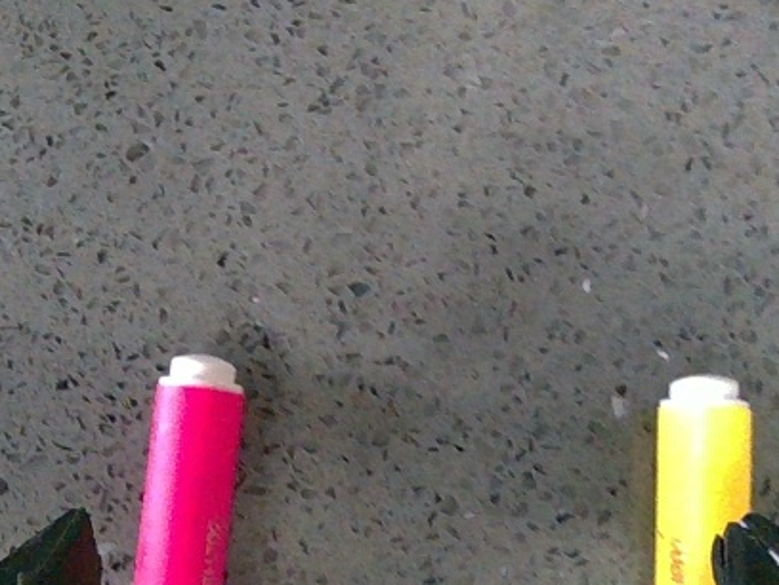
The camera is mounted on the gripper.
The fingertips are 35 mm off the floor.
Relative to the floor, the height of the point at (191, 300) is 0 mm.
